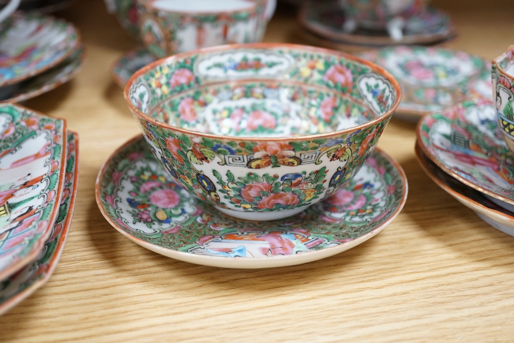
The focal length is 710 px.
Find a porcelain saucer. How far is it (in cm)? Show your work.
Pixel: (232, 236)
Edges: (98, 206), (391, 218)
Apparent span = √((391 - 98)² + (218 - 206)²) = 293 px
Actual span ≈ 12.1 cm
Distance = focal length · actual span / apparent span = 710 · 12.1 / 293 = 29.3 cm
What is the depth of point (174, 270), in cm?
27.6
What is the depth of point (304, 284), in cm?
27.0
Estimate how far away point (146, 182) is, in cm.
31.8
